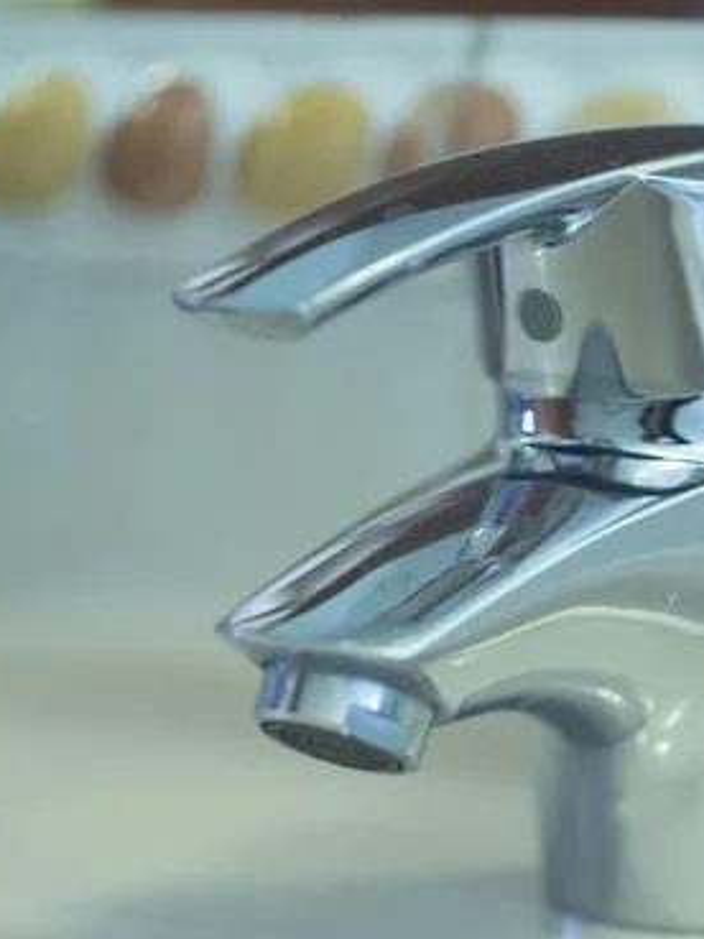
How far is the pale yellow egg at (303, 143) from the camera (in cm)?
84.5
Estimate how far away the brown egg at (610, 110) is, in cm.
82.3
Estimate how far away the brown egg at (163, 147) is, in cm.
85.9
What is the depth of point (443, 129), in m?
0.839
